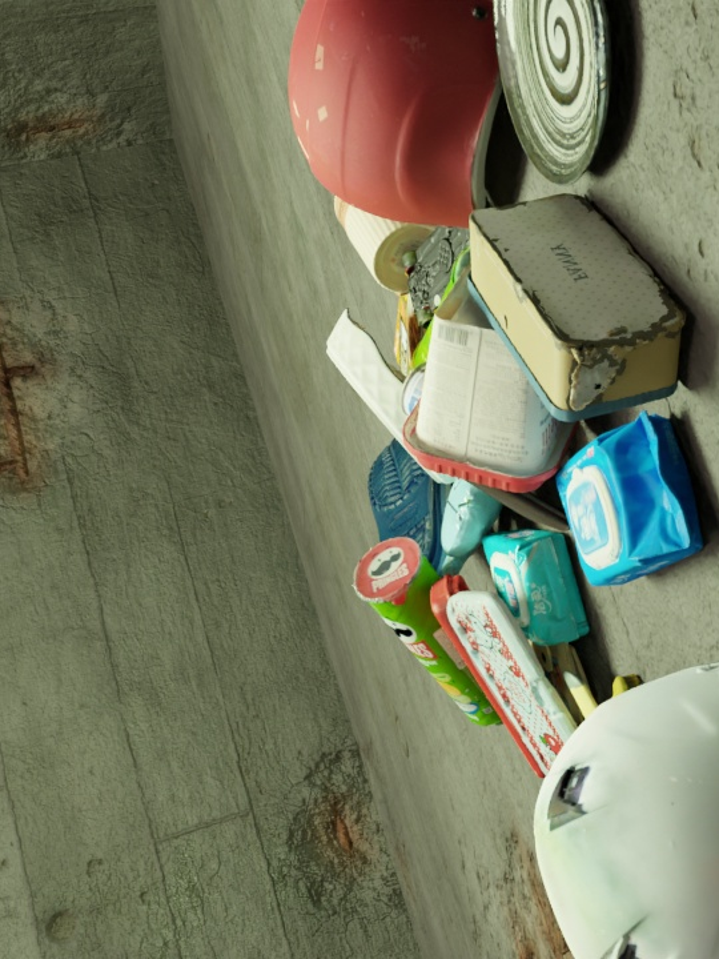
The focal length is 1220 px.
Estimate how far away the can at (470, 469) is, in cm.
96.9
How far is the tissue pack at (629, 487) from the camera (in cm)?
80.6
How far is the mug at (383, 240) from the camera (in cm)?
116.4
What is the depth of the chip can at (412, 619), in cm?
118.9
